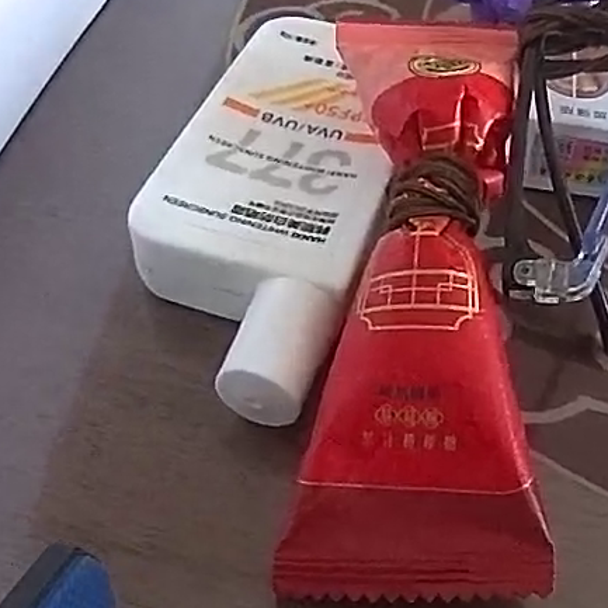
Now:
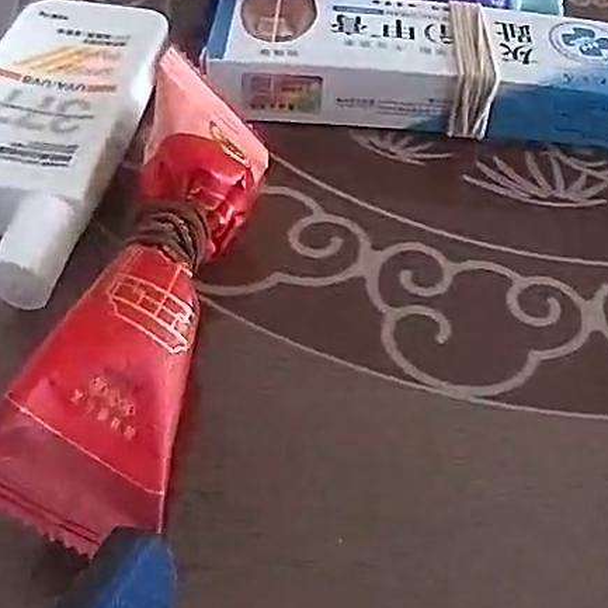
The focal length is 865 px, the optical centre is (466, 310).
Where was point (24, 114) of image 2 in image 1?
[265, 164]
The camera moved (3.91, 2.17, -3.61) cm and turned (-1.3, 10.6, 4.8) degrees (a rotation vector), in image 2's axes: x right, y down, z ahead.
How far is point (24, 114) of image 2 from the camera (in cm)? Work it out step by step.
In image 1: (265, 164)
Lens distortion: too large to triangulate
Depth by eye ~ 20.2 cm
